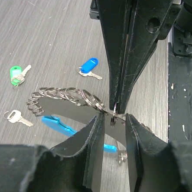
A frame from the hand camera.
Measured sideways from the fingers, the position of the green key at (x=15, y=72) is 216 mm to the left.
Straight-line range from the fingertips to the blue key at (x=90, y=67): 254 mm.
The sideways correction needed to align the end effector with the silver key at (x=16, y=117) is 193 mm to the left.
